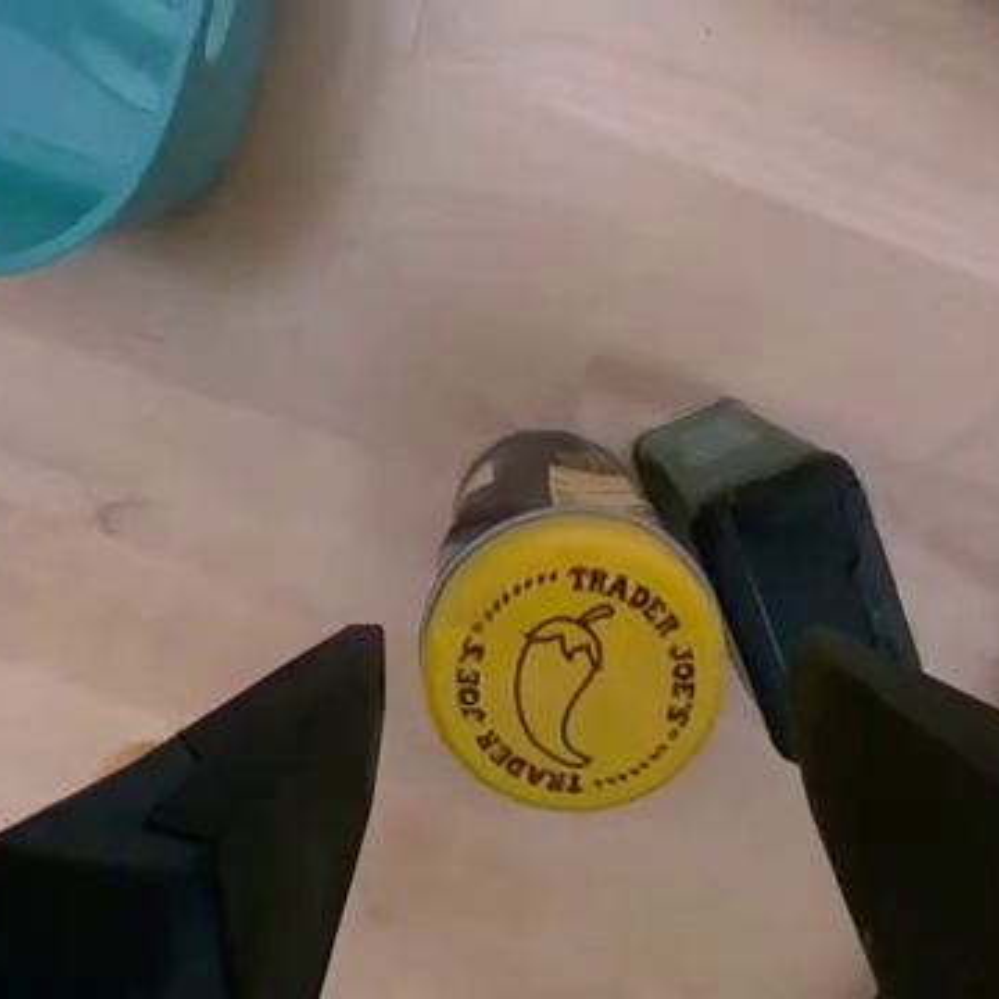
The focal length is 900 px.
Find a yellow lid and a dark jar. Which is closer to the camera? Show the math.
Yellow lid: at (575, 667), depth ≈ 13.8 cm
Dark jar: at (775, 556), depth ≈ 16.4 cm
Compare the depths: 13.8 < 16.4
Closer: yellow lid
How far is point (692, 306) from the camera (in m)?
0.231
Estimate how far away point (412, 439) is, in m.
0.240
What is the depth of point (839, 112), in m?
0.220
